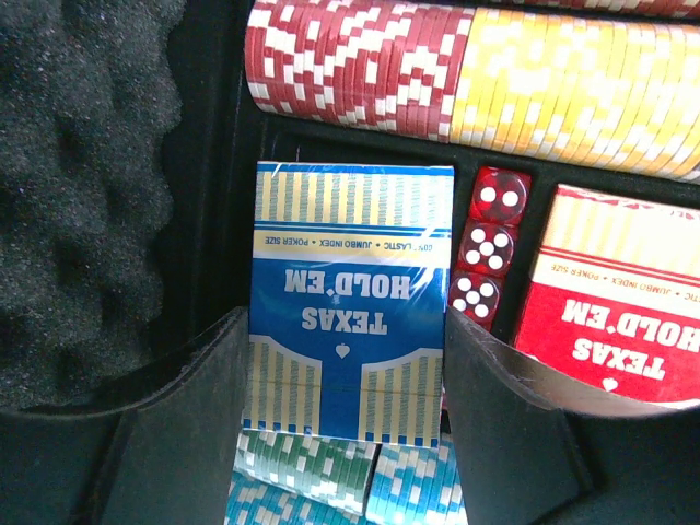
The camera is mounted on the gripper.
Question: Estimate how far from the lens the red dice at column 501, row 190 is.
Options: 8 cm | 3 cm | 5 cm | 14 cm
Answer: 14 cm

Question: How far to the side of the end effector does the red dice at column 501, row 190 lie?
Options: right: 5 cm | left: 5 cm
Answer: right: 5 cm

